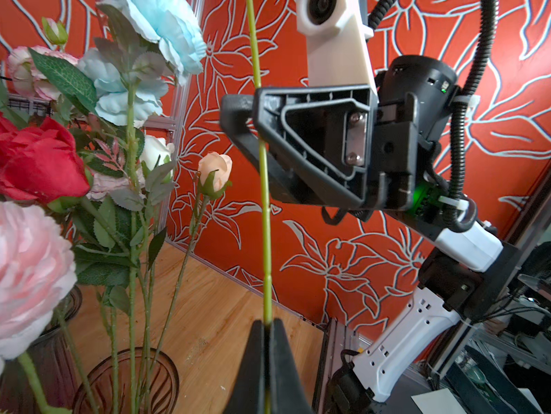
the spot at <46, 71> distance from viewpoint (inches):
6
the spot at <440, 390> distance from viewpoint (inches):
26
the spot at <285, 43> distance from viewpoint (inches):
27
